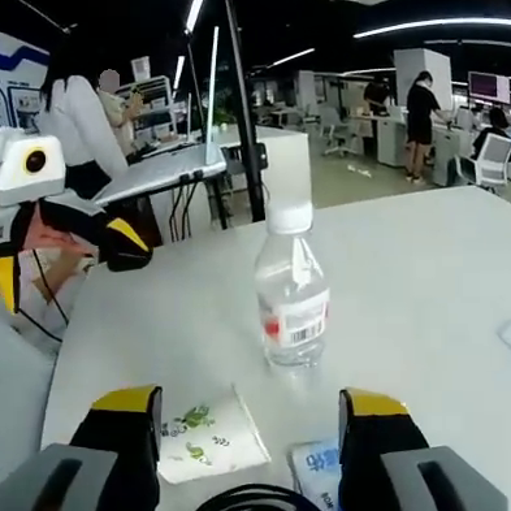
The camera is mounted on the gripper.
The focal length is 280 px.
### If this photo were mirrored top-to-bottom, would the cup at (209, 441) appear on the left or right of the bottle at (293, 291)?
left

### If someone at the camera is told to take the leftmost of the two, which do they pick, the cap at (288, 217) or the cup at (209, 441)?
the cup

